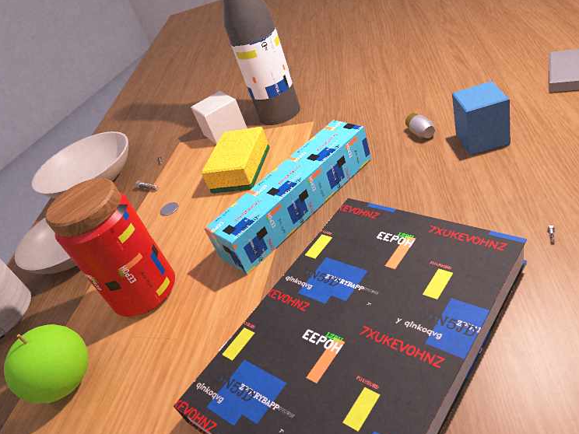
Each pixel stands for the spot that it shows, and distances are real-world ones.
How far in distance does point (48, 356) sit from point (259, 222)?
0.669 ft

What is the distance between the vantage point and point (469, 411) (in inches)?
12.48

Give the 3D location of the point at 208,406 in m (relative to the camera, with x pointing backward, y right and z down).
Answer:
(-0.346, -0.056, 0.131)

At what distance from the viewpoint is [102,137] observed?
2.419 feet

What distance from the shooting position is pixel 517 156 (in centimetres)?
48.5

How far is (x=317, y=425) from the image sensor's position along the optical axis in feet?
1.023

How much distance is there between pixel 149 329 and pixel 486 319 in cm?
28.7

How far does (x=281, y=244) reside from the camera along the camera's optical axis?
0.490 m

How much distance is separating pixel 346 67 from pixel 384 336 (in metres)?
0.507

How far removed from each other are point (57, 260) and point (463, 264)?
449mm

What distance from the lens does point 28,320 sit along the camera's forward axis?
517mm

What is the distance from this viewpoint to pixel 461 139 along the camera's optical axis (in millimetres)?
523

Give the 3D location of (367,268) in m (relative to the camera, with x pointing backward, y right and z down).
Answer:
(-0.398, 0.062, 0.041)

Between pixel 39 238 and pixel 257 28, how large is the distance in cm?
36.3

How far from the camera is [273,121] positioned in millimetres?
676

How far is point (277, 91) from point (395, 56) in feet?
0.660

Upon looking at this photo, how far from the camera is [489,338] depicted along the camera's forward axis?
350 millimetres

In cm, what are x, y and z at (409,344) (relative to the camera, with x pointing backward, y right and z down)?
(-33.6, 8.1, 8.6)
